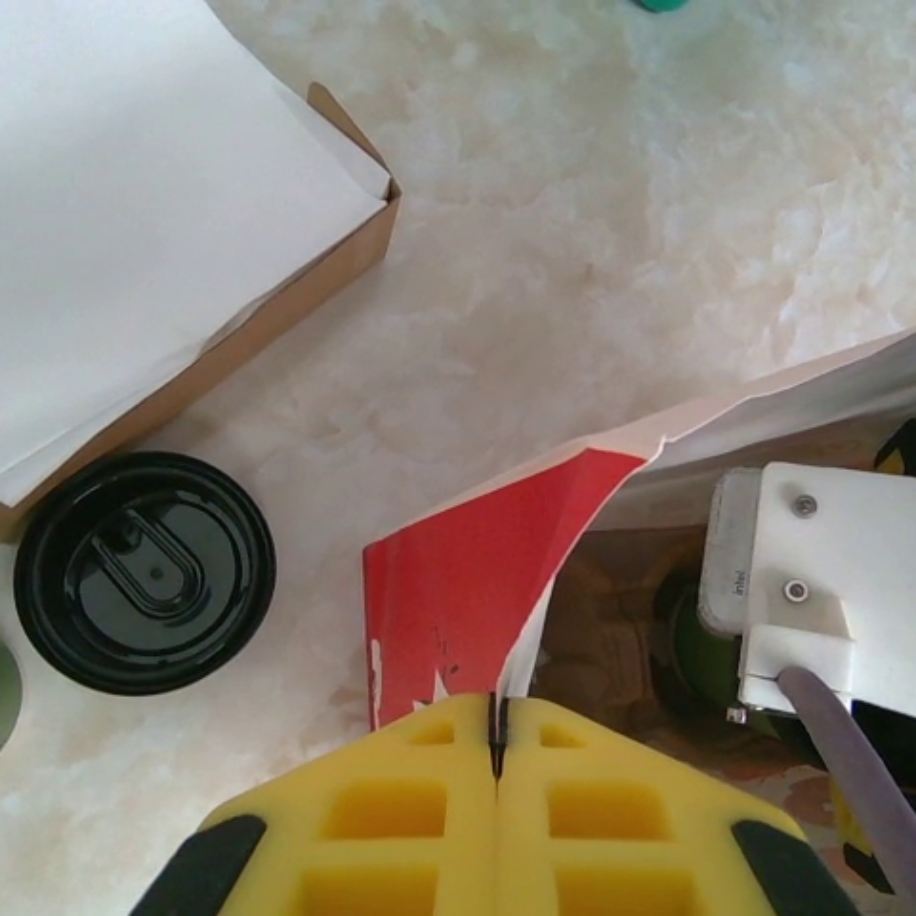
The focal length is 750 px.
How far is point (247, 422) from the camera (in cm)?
32.9
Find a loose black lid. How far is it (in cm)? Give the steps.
Location: (144, 569)
Endpoints: (51, 665), (234, 482)
Size in pixels = sqrt((234 - 51)**2 + (665 - 482)**2) = 259 px
Actual size ~ 8.9 cm
Depth = focal length * actual size / size in pixels = 750 * 8.9 / 259 = 25.8 cm
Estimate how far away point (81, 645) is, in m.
0.26
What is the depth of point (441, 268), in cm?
36.3
